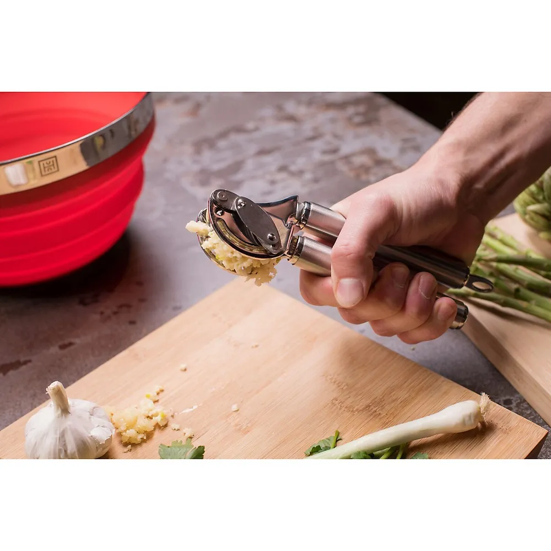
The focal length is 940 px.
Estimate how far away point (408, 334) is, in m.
0.605
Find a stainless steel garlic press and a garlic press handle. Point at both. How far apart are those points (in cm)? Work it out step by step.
Stainless steel garlic press: at (313, 253), depth ≈ 56.9 cm
Garlic press handle: at (393, 254), depth ≈ 58.9 cm
Gap across the image ≈ 5.1 cm
Depth gap = 58.9 - 56.9 = 2.0 cm
Distance = sqrt(gap across the image^2 + depth gap^2) = sqrt(5.1^2 + 2.0^2) = 5.5 cm
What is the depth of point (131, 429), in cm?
54.9
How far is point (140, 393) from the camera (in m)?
0.581
